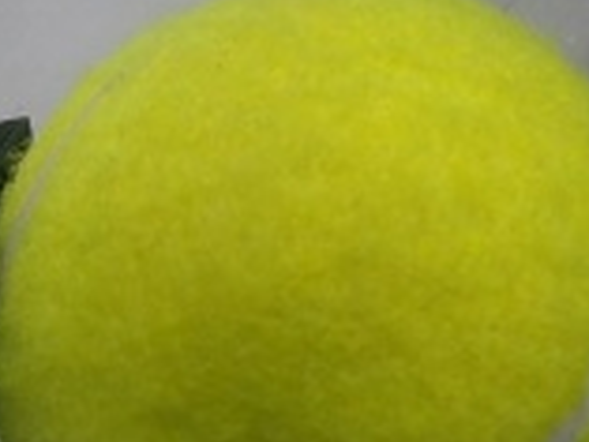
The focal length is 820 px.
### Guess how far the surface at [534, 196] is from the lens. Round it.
about 5 centimetres

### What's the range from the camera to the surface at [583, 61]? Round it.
about 28 centimetres

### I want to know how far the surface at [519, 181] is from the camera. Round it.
about 5 centimetres

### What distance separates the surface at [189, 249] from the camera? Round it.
about 5 centimetres

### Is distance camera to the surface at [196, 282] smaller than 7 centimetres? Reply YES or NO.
YES

